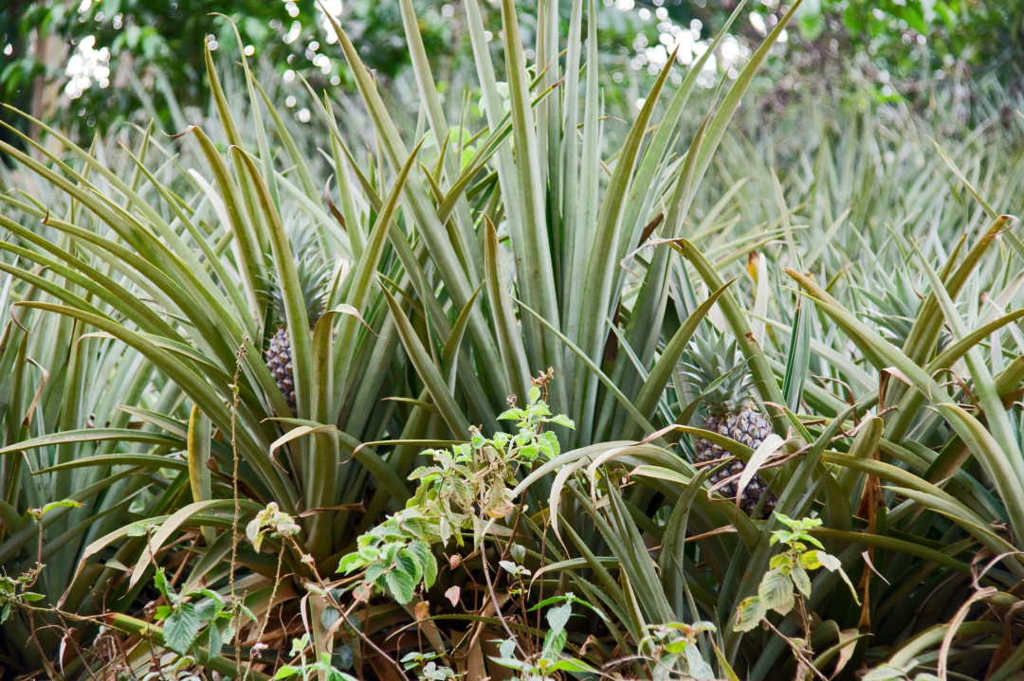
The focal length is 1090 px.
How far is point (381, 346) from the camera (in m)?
1.630
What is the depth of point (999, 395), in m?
1.388
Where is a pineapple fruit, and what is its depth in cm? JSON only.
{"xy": [728, 415], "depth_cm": 151.9}
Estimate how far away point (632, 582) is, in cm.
133.3
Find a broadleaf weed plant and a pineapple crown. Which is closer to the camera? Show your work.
Broadleaf weed plant: pixel (455, 499), depth ≈ 136.4 cm
Pineapple crown: pixel (305, 277), depth ≈ 164.5 cm
Depths: 136.4 < 164.5
Closer: broadleaf weed plant
